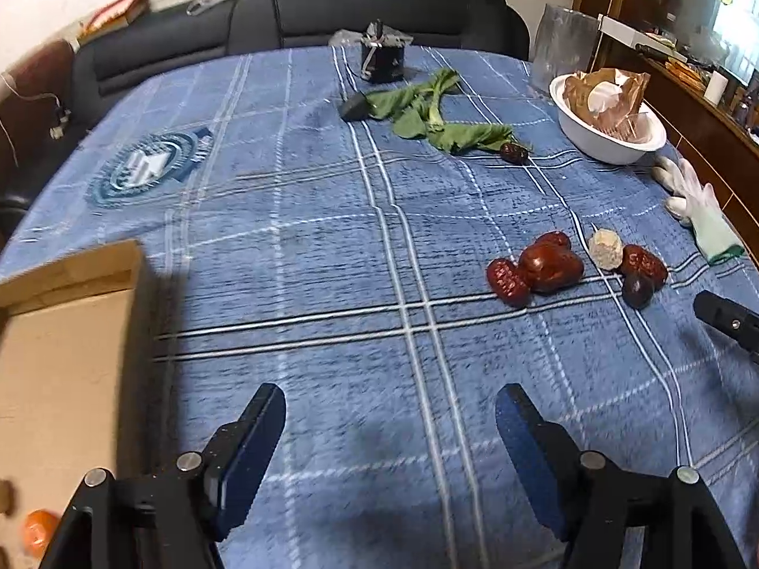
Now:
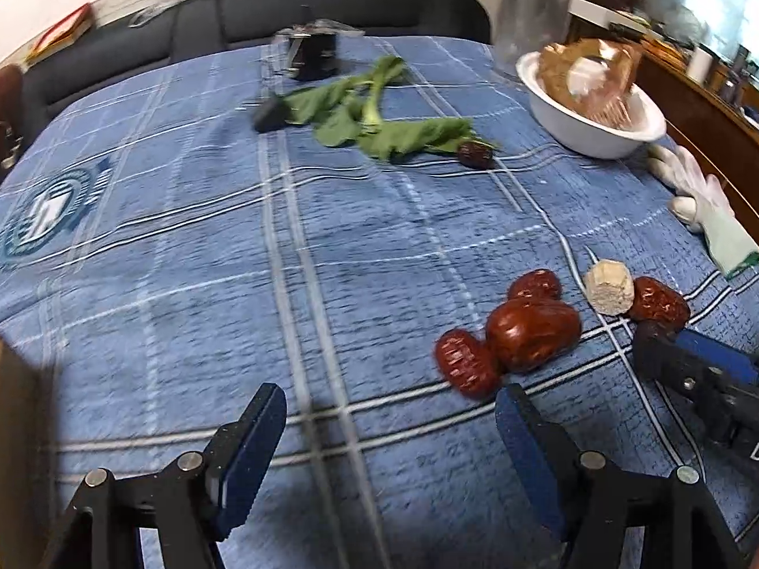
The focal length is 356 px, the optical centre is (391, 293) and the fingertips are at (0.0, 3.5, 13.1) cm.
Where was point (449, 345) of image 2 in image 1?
[496, 266]
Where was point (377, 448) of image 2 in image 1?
[448, 328]
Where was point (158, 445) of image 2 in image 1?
[285, 324]
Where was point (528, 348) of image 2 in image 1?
[547, 271]
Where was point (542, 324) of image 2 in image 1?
[556, 258]
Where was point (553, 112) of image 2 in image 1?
[575, 125]
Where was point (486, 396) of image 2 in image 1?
[519, 304]
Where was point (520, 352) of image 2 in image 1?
[542, 274]
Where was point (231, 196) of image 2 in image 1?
[332, 165]
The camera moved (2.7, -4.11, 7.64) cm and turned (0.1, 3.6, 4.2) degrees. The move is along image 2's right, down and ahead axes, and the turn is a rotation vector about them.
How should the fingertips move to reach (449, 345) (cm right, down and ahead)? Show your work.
Match in image 1: (496, 266)
Lens distortion: small
With the camera's turn undone = (496, 266) rotated by (-0.1, -3.6, -4.2) degrees = (470, 260)
Shift in y = 260 - 345 = -85 px
Pixels from centre = 260 - 293 = -33 px
Depth = (focal length · move down - pixels from centre · move ahead) / shift = (356 · (-4.11) - (-33) · 7.64) / (-85) = (-1463.16 - (-252.12)) / (-85) = -1211.04 / (-85) = 14.2 cm
Right of the camera = (x - centre x) · depth / focal length = (449 - 391) · 14.2 / 356 = 2.3 cm
Down from the camera = (y - centre y) · depth / focal length = (345 - 293) · 14.2 / 356 = 2.1 cm
Offset = (right, down, depth) - fingertips = (2.3, 2.1, 14.2) - (0.0, 3.5, 13.1) = (2.3, -1.4, 1.1) cm
Between the fingers? maybe
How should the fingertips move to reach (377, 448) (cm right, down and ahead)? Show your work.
Match in image 1: (448, 328)
Lens distortion: too large to triangulate
Depth by eye ≈ 12.7 cm
Right of the camera ≈ -0.6 cm
Down from the camera ≈ 5.9 cm
Offset = (right, down, depth) - fingertips = (-0.6, 5.9, 12.7) - (0.0, 3.5, 13.1) = (-0.6, 2.4, -0.4) cm
Between the fingers? no
